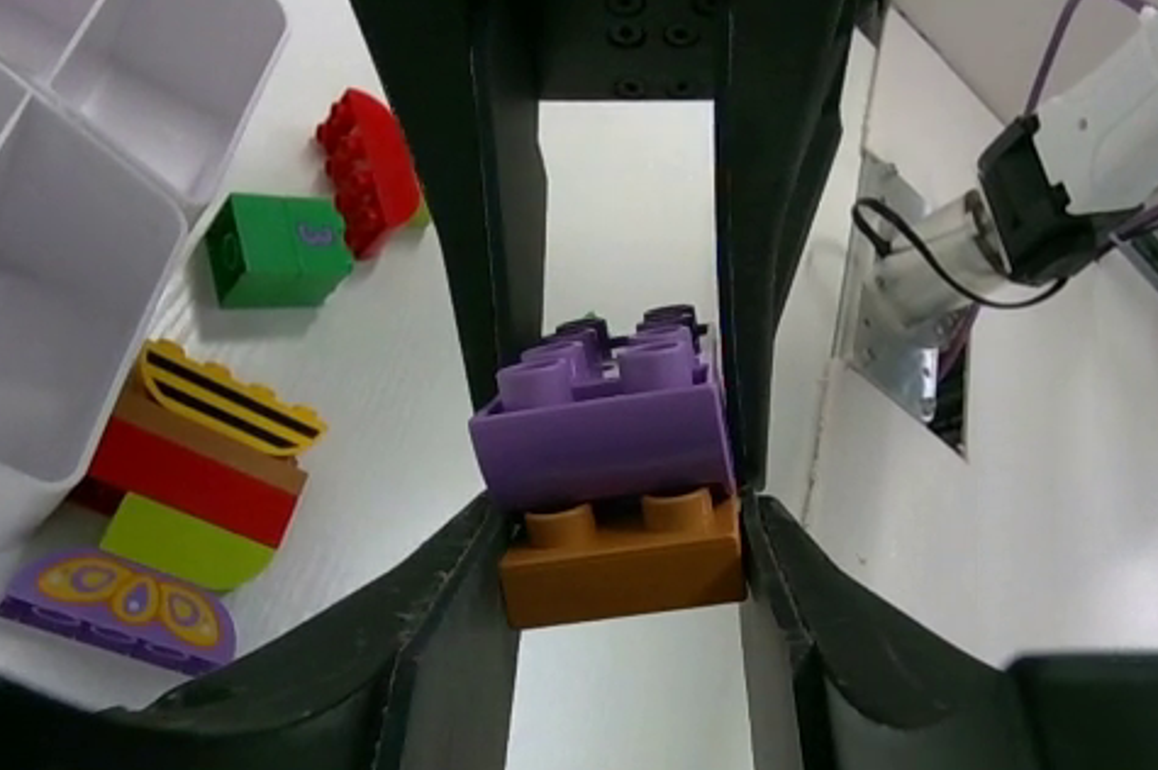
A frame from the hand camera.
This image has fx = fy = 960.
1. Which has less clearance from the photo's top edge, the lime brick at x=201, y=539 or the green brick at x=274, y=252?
the green brick
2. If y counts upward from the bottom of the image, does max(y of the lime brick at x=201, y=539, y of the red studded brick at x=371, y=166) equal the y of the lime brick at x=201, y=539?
no
